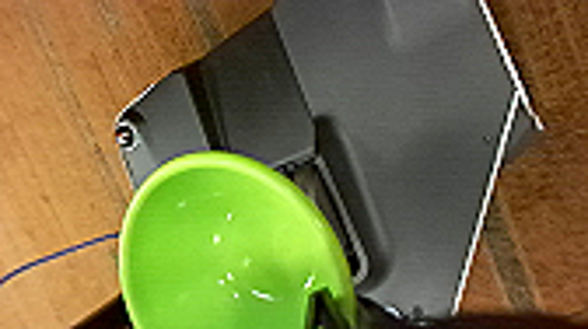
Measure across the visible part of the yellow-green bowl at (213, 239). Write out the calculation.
Real size ≈ 9.5 cm
Opposite edges: (120, 239), (337, 239)
Apparent size = 337 - 120 = 217 px
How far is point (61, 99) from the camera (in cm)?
112.4
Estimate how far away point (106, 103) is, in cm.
103.1
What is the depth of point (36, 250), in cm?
150.0
